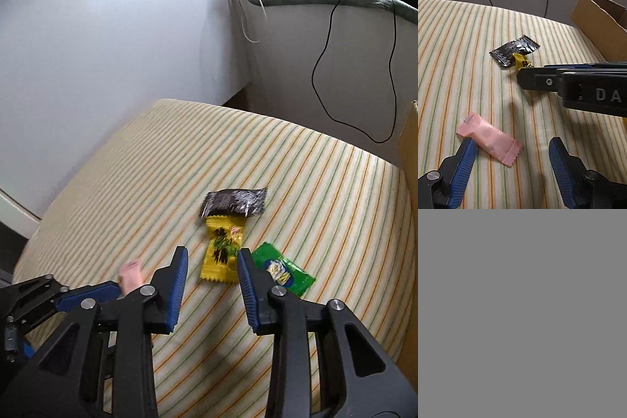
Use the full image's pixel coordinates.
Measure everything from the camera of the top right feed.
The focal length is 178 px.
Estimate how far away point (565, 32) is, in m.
0.265
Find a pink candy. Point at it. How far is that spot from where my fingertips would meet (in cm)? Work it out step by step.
Where the fingertips would meet: at (511, 141), depth: about 13.1 cm
Pink candy: at (490, 139), depth: about 12.5 cm
Forward = object depth - fingertip depth = 12.5 - 13.1 = -0.6 cm
Right of the fingertips: about -1.6 cm
Down from the fingertips: about -0.3 cm
Distance = sqrt(forward^2 + right^2 + down^2) = sqrt((-0.6)^2 + (-1.6)^2 + (-0.3)^2) = 1.7 cm
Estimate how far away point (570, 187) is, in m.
0.069
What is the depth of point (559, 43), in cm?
23.7
